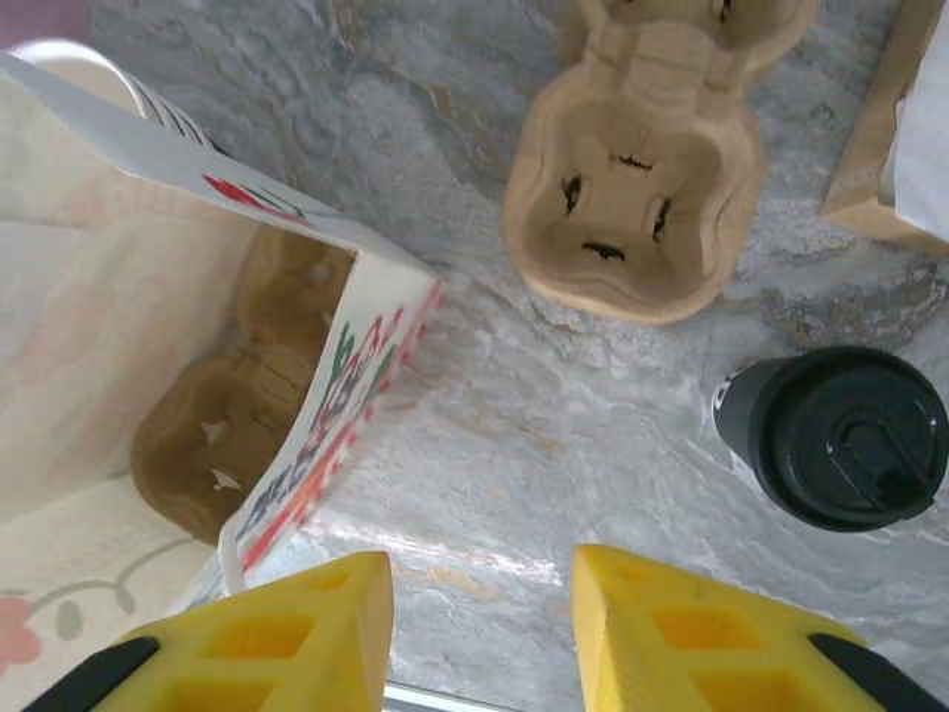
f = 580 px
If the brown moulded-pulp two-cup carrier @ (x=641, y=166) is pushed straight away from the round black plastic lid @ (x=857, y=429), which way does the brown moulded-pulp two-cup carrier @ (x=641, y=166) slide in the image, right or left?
Left.
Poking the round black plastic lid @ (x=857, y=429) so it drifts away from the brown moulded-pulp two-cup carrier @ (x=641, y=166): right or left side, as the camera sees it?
Left.
